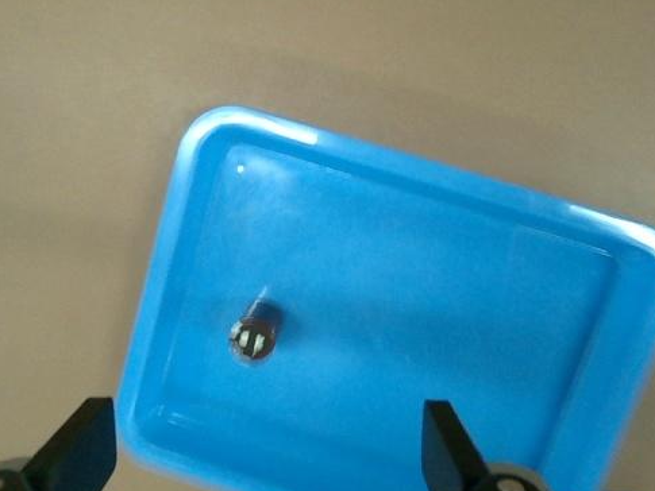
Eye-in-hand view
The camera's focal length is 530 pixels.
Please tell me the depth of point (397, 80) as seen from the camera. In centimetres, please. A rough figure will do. 35 cm
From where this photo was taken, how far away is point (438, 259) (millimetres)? 371 mm
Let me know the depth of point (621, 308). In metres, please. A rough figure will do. 0.36 m
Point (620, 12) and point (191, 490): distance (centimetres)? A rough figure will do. 46 cm
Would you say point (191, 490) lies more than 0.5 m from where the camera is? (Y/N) N
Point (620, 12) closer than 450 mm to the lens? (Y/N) Y
